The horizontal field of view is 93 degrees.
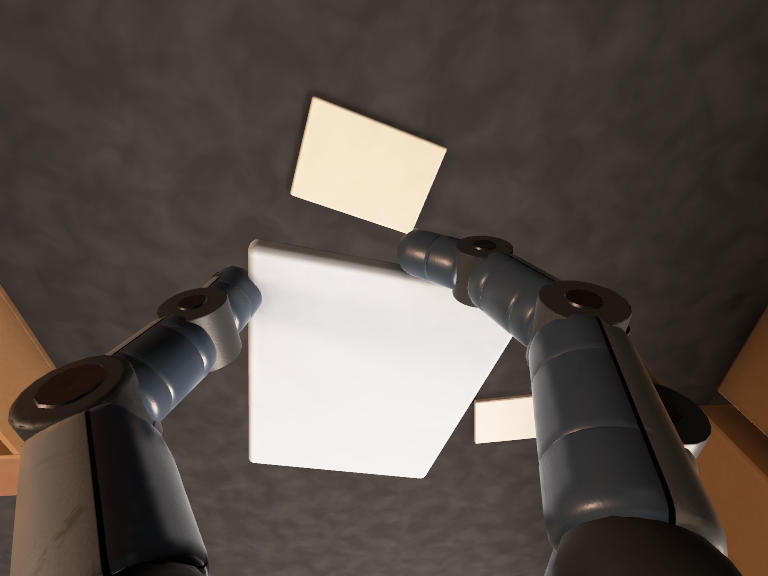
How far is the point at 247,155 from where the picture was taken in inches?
14.64

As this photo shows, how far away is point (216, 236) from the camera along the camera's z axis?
1.364ft

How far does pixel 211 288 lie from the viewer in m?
0.109

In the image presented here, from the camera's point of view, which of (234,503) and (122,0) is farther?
(234,503)

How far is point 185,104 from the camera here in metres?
0.347

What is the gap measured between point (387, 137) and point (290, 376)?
0.925 ft

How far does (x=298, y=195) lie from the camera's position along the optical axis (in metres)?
0.386

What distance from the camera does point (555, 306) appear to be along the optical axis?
0.242 feet

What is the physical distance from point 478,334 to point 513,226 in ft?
1.033

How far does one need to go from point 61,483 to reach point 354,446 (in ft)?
0.476

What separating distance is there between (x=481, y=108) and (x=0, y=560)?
1.272m

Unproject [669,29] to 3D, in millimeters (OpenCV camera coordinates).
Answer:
(256, -232, 325)

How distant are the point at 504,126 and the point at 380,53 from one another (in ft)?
0.454

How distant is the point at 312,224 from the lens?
1.348ft

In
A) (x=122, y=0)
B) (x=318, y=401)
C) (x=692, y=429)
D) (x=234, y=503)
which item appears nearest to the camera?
(x=692, y=429)

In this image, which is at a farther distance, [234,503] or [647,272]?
[234,503]

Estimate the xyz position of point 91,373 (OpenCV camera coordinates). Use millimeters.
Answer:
(-61, 18, 75)

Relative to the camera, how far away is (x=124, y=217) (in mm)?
402

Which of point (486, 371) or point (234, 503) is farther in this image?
point (234, 503)

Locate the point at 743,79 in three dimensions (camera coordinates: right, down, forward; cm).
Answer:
(34.4, -19.9, 34.6)

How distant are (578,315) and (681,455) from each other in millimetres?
29

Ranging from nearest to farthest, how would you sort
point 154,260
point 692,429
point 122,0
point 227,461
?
point 692,429 → point 122,0 → point 154,260 → point 227,461

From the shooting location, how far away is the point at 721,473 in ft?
1.751
